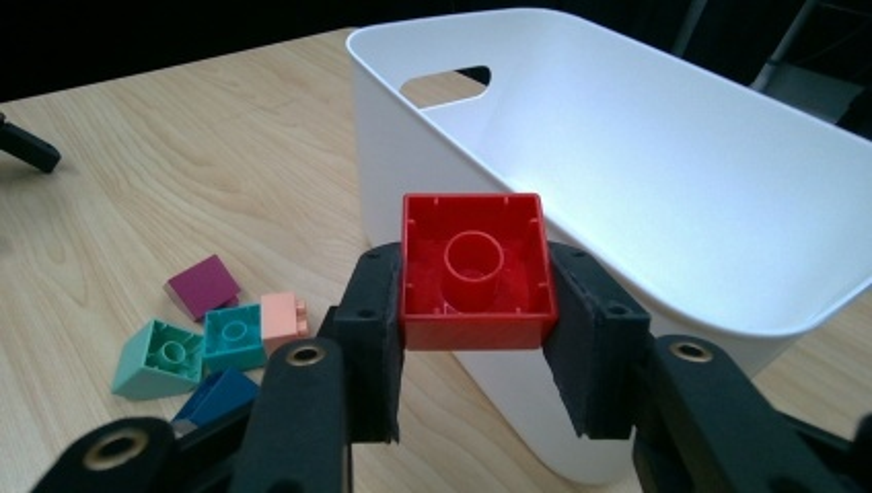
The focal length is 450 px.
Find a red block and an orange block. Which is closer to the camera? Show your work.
Red block: at (476, 292), depth: about 9.1 cm
Orange block: at (282, 323), depth: about 24.7 cm
Comparison: 9.1 < 24.7
Closer: red block
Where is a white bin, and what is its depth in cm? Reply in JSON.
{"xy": [704, 185], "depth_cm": 27.3}
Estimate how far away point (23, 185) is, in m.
0.35
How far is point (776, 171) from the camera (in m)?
0.24
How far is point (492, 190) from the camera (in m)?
0.17
